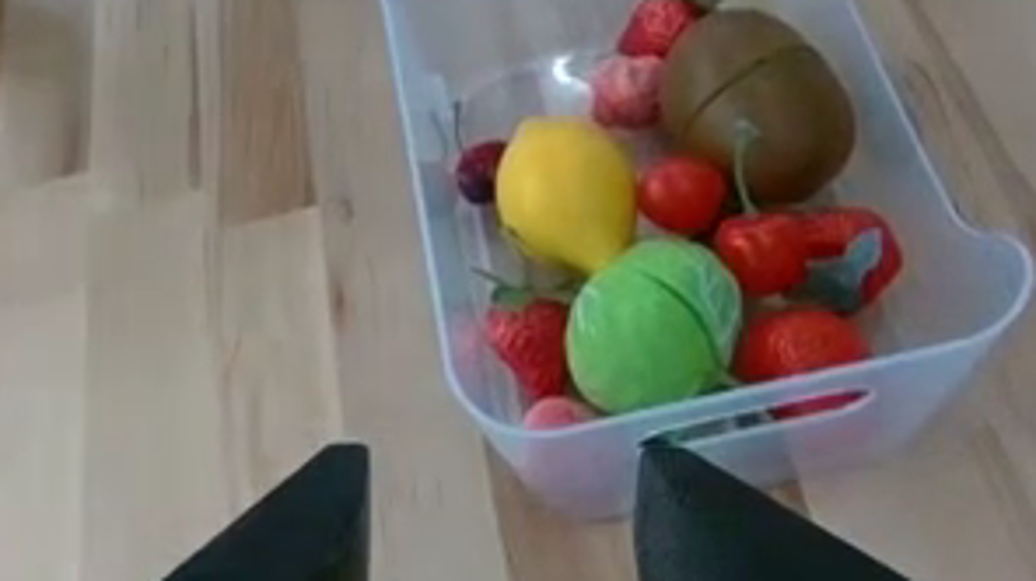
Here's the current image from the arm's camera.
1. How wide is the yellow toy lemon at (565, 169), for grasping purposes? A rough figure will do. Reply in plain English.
Just about 41 mm.
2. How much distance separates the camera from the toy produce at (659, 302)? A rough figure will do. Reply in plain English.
Maybe 304 mm.
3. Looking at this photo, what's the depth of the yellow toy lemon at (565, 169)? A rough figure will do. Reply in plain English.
About 345 mm from the camera.
